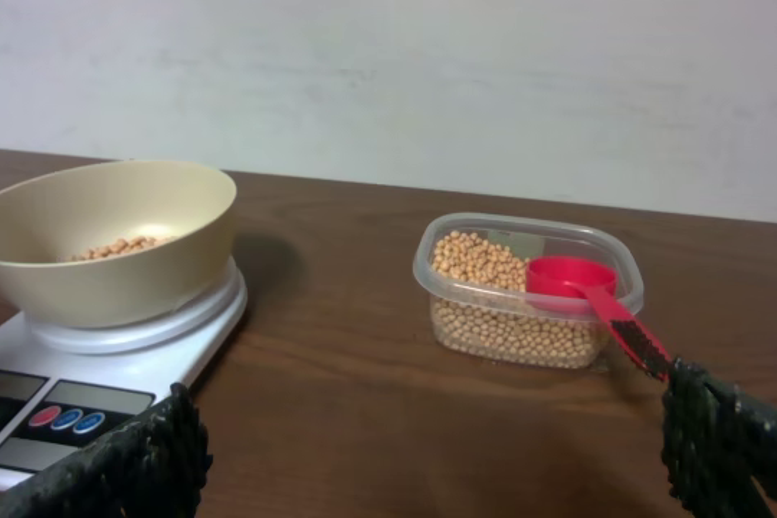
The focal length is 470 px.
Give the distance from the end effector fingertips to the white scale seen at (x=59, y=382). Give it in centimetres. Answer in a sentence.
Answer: The Euclidean distance from the gripper fingertips to the white scale seen at (x=59, y=382) is 29.6cm.
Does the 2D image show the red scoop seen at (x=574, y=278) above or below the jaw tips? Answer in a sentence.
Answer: The red scoop seen at (x=574, y=278) appears above the jaw tips in the 2D image.
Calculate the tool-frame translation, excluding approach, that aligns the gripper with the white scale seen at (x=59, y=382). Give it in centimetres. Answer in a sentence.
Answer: The sideways and vertical offset from the gripper's axis to the white scale seen at (x=59, y=382) is 22.3cm to the left and 11.8cm down.
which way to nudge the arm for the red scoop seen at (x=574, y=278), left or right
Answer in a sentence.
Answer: To grasp the red scoop seen at (x=574, y=278), the jaws have to slide right.
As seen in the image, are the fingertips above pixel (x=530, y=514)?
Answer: Yes.
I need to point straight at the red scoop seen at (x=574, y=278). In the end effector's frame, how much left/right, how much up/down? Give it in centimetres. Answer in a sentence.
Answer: In the gripper's own frame, pointing the fingers straight at the red scoop seen at (x=574, y=278) calls for a shift of 11.7cm to the right and 9.2cm down.
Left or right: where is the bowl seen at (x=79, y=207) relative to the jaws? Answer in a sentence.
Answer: From the hand's current position, the bowl seen at (x=79, y=207) is to the left.
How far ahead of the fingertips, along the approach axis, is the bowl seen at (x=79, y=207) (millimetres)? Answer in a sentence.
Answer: Ignoring sideways offset, the bowl seen at (x=79, y=207) is ahead of the fingertips along the gripper's axis by 282mm.
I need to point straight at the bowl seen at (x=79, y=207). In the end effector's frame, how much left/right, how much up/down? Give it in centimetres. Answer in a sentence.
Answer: Aligning the claw with the bowl seen at (x=79, y=207) in gripper coordinates takes 27.5cm to the left and 4.8cm down.
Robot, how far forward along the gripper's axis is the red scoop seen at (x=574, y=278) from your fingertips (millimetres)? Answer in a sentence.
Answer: For the fingertips to be even with the red scoop seen at (x=574, y=278), the arm must advance 246mm.
